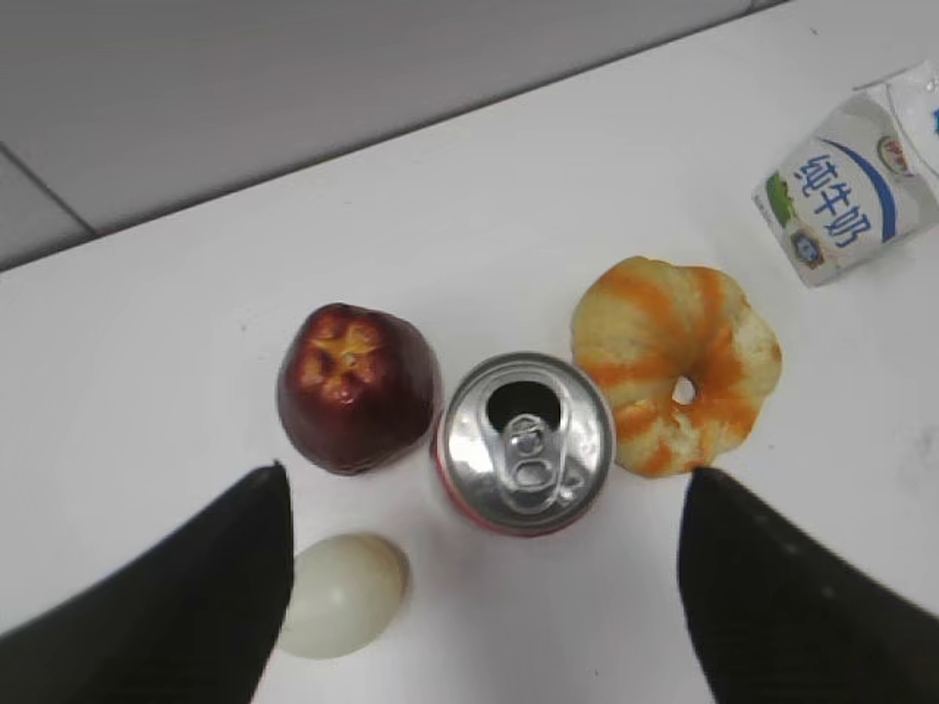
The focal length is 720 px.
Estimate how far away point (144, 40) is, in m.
0.266
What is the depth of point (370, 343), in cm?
29.3
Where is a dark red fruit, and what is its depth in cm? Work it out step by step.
Pixel: (355, 385)
Edges: (332, 473), (385, 314)
Size in the image = sqrt((385 - 332)**2 + (473 - 314)**2) = 168 px
Physical size ~ 7.3 cm
Depth = focal length * physical size / size in the image = 720 * 7.3 / 168 = 31.3 cm
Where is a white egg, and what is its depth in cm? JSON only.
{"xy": [345, 594], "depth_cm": 29.2}
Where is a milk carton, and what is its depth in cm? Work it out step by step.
Pixel: (844, 182)
Edges: (833, 109), (903, 238)
Size in the image = sqrt((903 - 833)**2 + (238 - 109)**2) = 147 px
Physical size ~ 6.6 cm
Depth = focal length * physical size / size in the image = 720 * 6.6 / 147 = 32.3 cm
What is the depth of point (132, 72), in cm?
27.8
